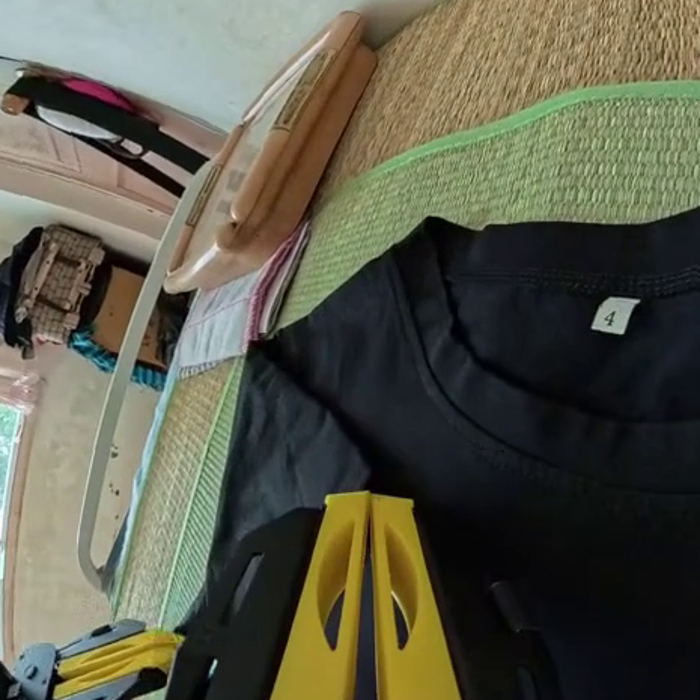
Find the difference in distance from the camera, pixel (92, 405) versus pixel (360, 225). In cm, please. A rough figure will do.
223 cm.

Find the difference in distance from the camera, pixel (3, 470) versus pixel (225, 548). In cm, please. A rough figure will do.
199 cm.

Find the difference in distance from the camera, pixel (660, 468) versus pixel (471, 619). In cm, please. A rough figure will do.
3 cm.

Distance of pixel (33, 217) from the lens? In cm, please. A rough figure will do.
169 cm.

